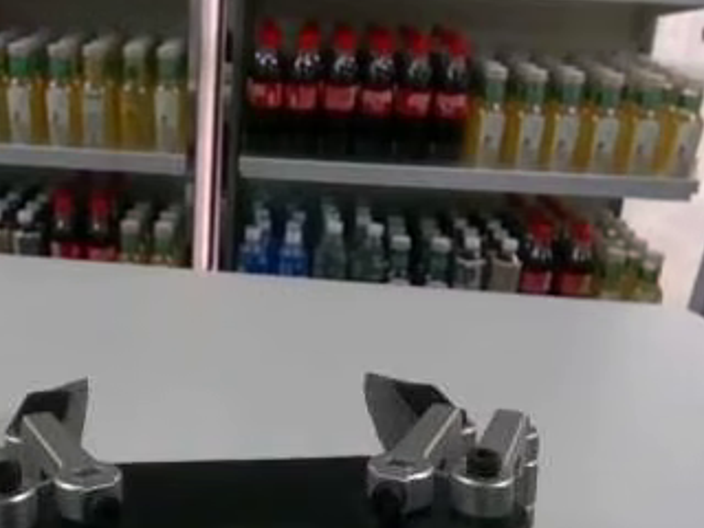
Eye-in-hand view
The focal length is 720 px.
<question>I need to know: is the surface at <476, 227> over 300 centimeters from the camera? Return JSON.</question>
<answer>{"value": false}</answer>
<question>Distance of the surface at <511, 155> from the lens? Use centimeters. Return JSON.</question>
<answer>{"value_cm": 141.1}</answer>
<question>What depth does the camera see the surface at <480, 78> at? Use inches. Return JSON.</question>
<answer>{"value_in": 54.6}</answer>
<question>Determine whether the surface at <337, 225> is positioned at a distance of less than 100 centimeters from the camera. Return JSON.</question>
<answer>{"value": false}</answer>
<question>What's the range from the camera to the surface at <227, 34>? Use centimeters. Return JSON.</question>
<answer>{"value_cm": 123.6}</answer>
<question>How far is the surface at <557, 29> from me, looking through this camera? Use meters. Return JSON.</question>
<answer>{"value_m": 1.650}</answer>
